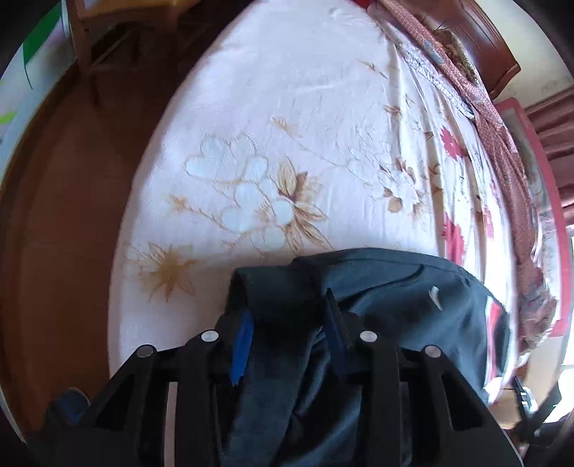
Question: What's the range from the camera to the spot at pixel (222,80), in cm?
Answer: about 14.9 centimeters

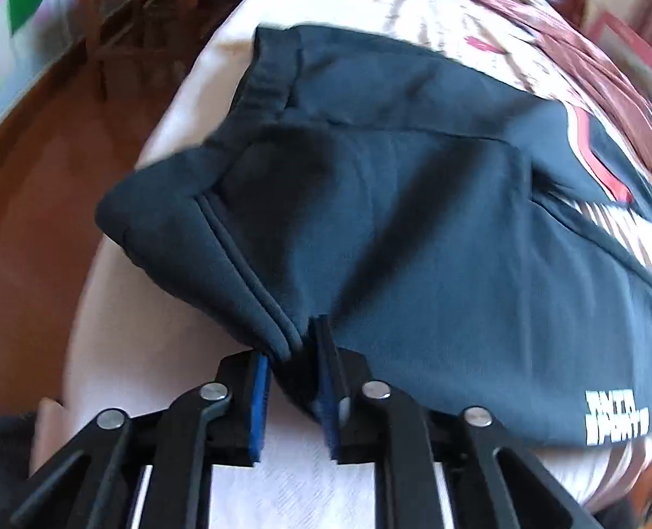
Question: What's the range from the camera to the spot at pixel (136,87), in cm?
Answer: about 92.9 centimeters

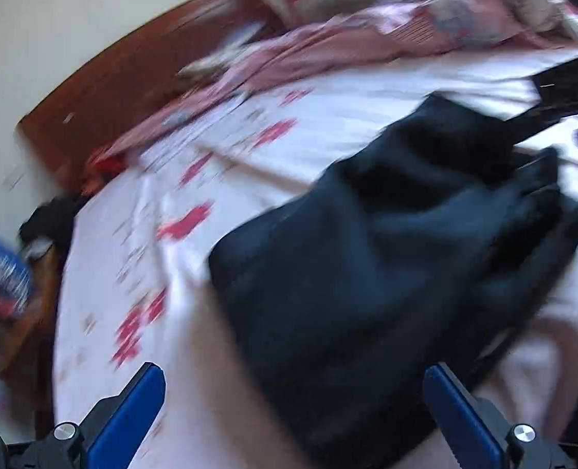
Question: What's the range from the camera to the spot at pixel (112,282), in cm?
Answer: about 53.6 centimeters

